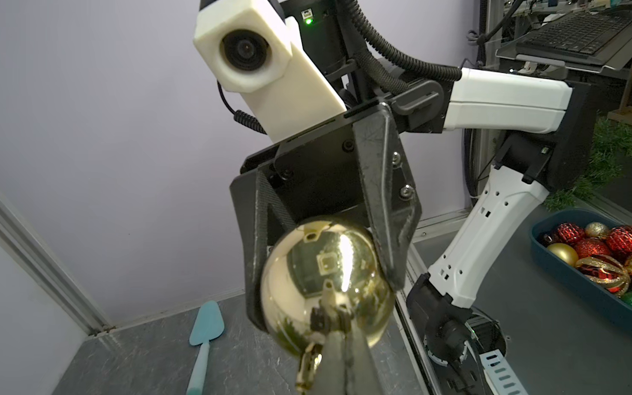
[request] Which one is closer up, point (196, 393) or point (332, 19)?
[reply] Point (332, 19).
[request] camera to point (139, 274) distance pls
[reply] ~73.3 centimetres.
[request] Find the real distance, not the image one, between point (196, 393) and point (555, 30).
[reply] ~94.7 centimetres.
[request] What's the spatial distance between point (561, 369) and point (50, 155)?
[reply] ~95.5 centimetres.
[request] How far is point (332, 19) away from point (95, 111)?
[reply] ~55.3 centimetres.
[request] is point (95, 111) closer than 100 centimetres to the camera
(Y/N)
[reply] Y.
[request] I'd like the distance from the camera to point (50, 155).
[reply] ~58.6 centimetres.
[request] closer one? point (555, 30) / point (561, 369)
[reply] Point (561, 369).
